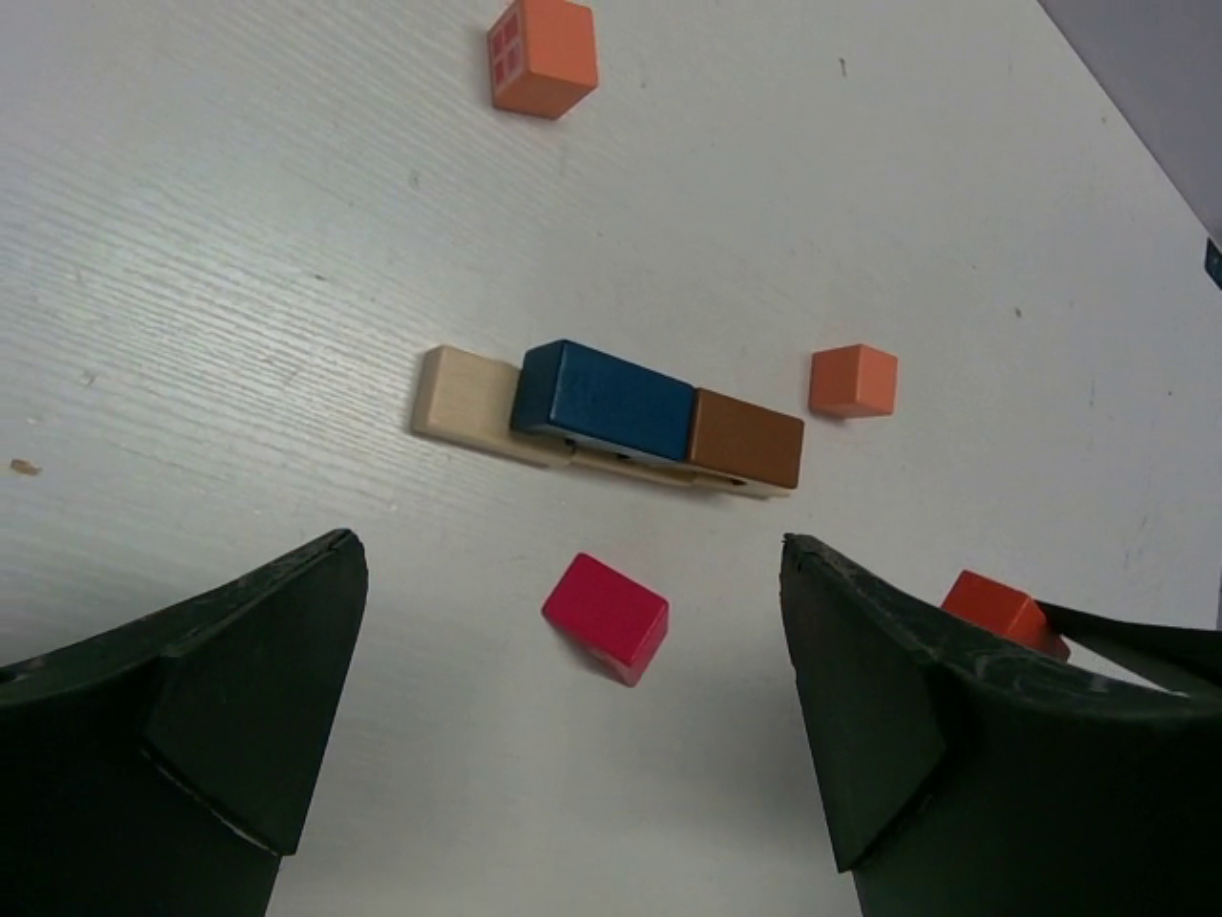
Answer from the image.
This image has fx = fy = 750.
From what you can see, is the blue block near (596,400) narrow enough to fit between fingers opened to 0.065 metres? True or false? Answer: True.
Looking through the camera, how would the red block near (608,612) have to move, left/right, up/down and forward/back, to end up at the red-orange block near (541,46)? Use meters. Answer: Left: 0.024 metres; up: 0.205 metres; back: 0.026 metres.
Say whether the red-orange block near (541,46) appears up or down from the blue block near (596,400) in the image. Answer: Up.
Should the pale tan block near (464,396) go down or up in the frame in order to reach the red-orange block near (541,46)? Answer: Up.
